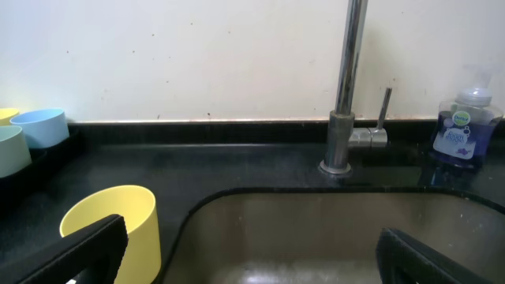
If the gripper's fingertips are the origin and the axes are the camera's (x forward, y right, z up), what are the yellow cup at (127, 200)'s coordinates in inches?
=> [6.6, -5.0, -1.1]
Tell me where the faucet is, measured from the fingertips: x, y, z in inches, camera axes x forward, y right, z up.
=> [12.4, 6.0, 1.6]
